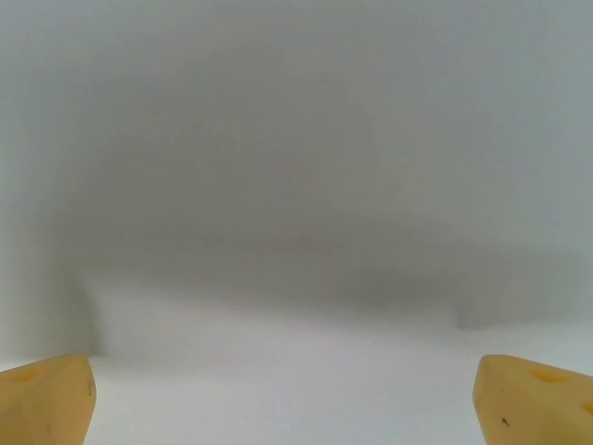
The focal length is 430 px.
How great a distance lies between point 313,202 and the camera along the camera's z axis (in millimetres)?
93

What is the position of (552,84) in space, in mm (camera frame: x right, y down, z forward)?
(53, -29, 90)

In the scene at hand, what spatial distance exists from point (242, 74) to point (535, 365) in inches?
3.15

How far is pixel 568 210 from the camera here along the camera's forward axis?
0.101 meters

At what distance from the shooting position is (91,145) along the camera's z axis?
3.33 inches

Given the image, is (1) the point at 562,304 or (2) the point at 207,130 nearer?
(2) the point at 207,130

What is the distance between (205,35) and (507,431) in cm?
9.4

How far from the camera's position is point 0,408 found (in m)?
0.066

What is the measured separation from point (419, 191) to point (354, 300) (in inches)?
1.15

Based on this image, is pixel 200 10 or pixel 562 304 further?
pixel 562 304

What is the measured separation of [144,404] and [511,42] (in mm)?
116

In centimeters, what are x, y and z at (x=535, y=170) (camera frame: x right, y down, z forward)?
(5.3, -1.1, 9.7)

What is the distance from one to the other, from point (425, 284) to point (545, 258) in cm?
3.0

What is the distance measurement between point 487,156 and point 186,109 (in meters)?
0.064

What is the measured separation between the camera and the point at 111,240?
3.60 inches

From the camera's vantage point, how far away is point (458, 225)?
0.099 m

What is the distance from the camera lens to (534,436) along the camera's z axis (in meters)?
0.075

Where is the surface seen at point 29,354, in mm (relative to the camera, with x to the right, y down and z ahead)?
(-62, 31, 99)

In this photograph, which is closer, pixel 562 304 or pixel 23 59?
pixel 23 59

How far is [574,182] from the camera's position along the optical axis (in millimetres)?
99

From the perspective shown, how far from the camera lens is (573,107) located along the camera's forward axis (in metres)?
0.093
